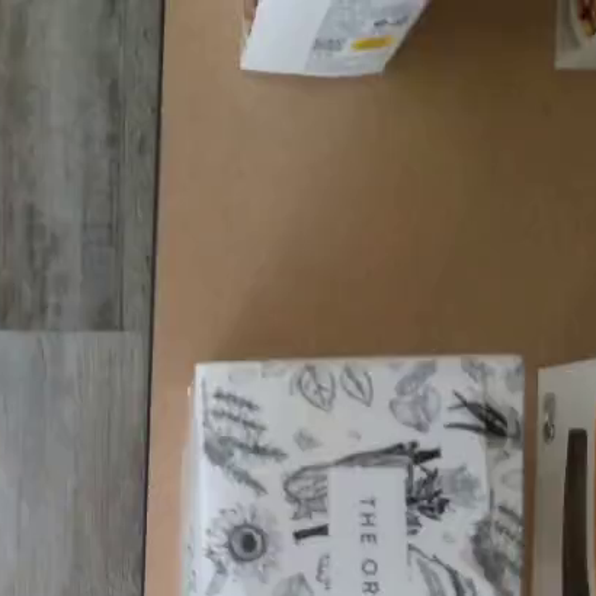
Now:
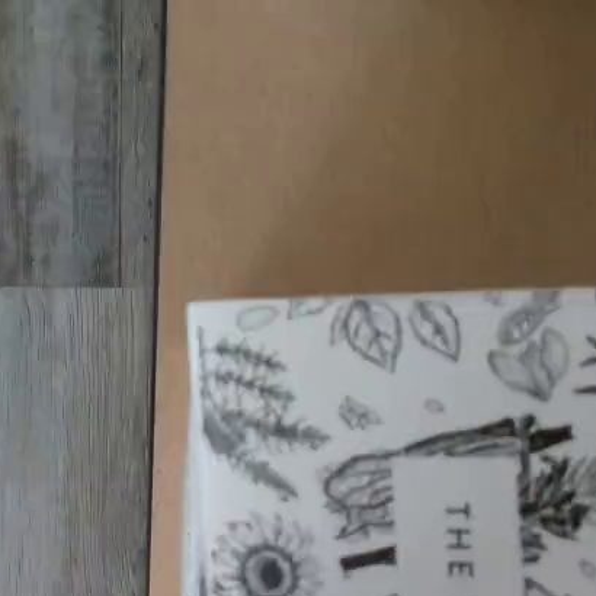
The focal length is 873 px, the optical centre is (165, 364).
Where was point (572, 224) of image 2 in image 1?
[493, 283]
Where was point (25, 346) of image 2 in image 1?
[39, 382]
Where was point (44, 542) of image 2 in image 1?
[54, 551]
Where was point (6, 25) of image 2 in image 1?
[25, 110]
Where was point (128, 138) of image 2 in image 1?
[128, 205]
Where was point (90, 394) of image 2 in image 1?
[95, 423]
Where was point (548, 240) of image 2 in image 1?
[474, 296]
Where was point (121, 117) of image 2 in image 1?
[122, 187]
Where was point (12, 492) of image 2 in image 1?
[27, 507]
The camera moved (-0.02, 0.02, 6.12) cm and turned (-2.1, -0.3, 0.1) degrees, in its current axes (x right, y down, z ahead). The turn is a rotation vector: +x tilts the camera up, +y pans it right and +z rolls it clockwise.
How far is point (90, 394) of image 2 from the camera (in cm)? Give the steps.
Match in image 1: (95, 423)
Lens distortion: small
Without the rotation = (95, 423) rotated by (2.1, 0.3, -0.1) degrees = (100, 391)
Shift in x = 100 − 90 = 10 px
Pixels from centre = 100 − 165 = -65 px
Depth = (focal length × move right − pixels from centre × move ahead) / shift = (873 × (-0.02) − (-65) × 6.12) / 10 = (-17.46 − (-397.8)) / 10 = 380.34 / 10 = 38.0 cm
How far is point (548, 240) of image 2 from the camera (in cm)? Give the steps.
Match in image 1: (474, 296)
Lens distortion: small
Without the rotation = (474, 296) rotated by (2.1, 0.3, -0.1) degrees = (480, 263)
Shift in x = 480 − 548 = -68 px
Pixels from centre = 480 − 165 = 315 px
Depth = (focal length × move right − pixels from centre × move ahead) / shift = (873 × (-0.02) − 315 × 6.12) / (-68) = (-17.46 − 1927.8) / (-68) = -1945.26 / (-68) = 28.6 cm
